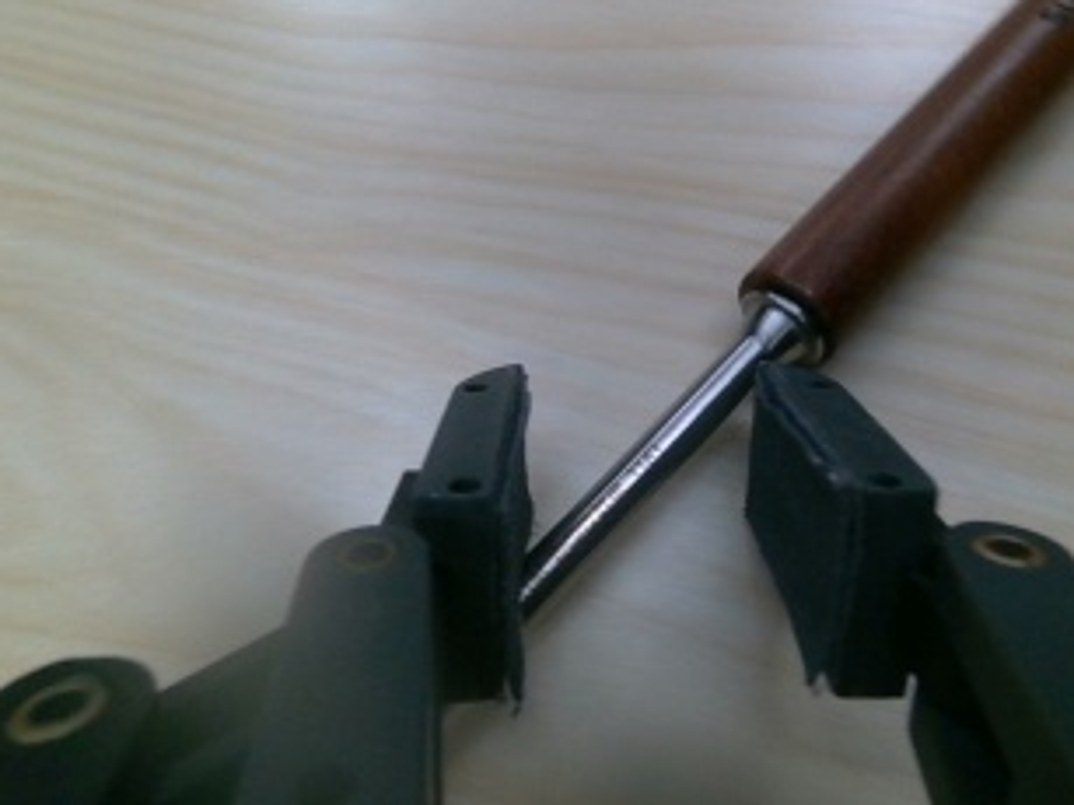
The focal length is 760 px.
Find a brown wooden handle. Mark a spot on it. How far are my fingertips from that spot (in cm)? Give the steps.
Where the fingertips would meet: pixel (632, 428), depth ~ 11.2 cm
Brown wooden handle: pixel (848, 243), depth ~ 10.1 cm
Forward = object depth - fingertip depth = 10.1 - 11.2 = -1.1 cm
Right of the fingertips ~ 2.8 cm
Down from the fingertips ~ -2.5 cm
Distance = sqrt(forward**2 + right**2 + down**2) = sqrt((-1.1)**2 + 2.8**2 + (-2.5)**2) = 3.9 cm
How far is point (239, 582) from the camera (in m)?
0.111
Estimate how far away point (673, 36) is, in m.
0.149
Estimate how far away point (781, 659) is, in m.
0.103
